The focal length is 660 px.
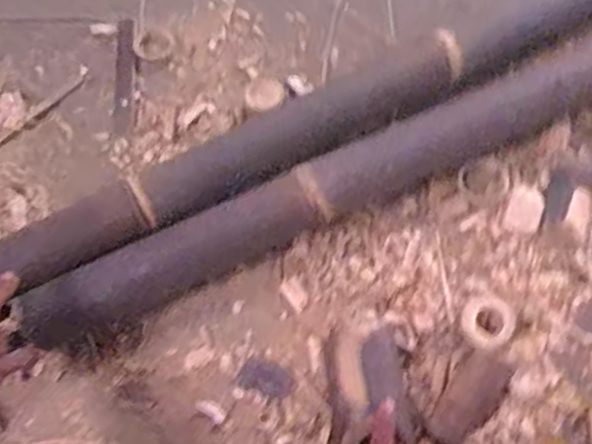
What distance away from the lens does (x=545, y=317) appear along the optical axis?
74.2 centimetres

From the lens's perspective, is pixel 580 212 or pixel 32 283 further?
pixel 580 212

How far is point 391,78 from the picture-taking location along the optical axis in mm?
790

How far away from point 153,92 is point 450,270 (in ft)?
1.392

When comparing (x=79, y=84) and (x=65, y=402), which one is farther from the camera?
(x=79, y=84)

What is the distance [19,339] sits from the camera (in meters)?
0.697

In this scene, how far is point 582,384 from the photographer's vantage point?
2.373ft

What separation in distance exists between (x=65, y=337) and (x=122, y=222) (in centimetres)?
13.7

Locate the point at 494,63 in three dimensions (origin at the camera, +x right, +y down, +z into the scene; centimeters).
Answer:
(24.4, -19.4, 80.6)

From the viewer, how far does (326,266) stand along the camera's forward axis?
0.765 metres

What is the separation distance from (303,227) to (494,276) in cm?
22.9

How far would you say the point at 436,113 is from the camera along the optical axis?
31.10 inches

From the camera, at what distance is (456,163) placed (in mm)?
804

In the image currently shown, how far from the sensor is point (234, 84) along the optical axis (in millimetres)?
860

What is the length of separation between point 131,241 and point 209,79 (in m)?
0.253

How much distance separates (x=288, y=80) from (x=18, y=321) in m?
0.413

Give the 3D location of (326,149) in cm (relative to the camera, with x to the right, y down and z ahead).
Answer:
(3.5, -8.3, 75.9)

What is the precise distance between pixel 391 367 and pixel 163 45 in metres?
0.498

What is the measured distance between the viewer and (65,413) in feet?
2.315

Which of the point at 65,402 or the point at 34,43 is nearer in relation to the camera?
the point at 65,402

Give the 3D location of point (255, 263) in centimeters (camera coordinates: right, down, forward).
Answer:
(-4.6, 4.7, 75.6)
